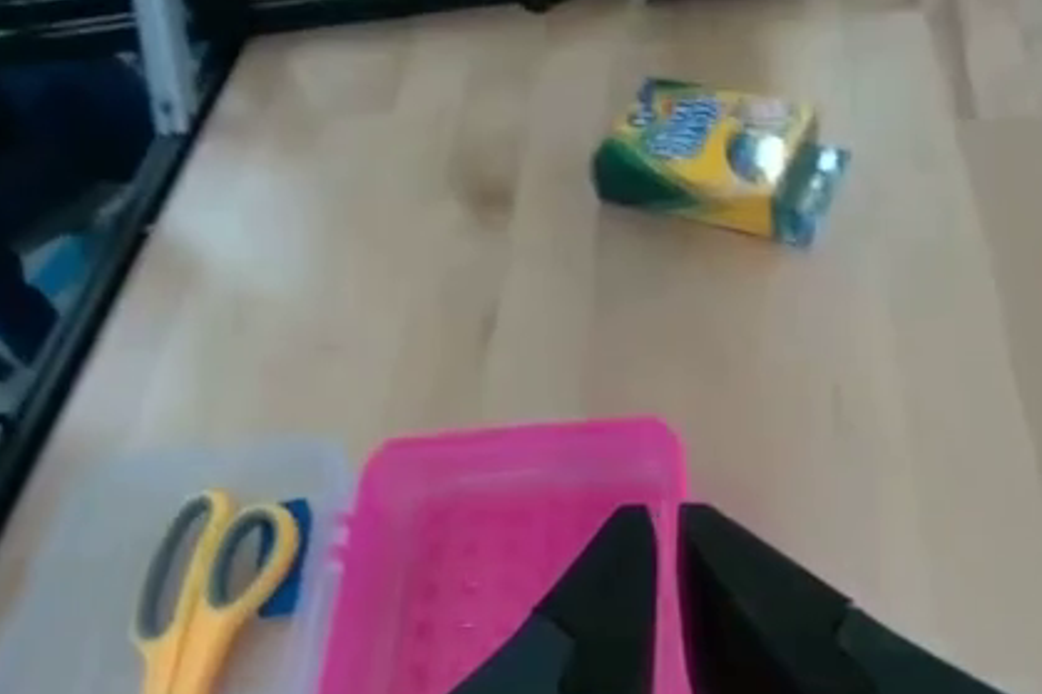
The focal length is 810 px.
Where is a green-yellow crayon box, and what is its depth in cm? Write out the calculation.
Location: (710, 157)
Edges: (609, 130), (837, 183)
Size in pixels = √((837 - 609)² + (183 - 130)²) = 234 px
Actual size ≈ 12.2 cm
Depth = focal length · actual size / size in pixels = 810 · 12.2 / 234 = 42.2 cm
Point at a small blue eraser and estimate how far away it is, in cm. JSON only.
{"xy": [279, 605], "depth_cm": 33.6}
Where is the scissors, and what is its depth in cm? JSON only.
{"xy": [185, 643], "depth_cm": 32.3}
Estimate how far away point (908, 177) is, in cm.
40.9
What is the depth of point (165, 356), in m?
0.431
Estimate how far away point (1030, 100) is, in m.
0.424
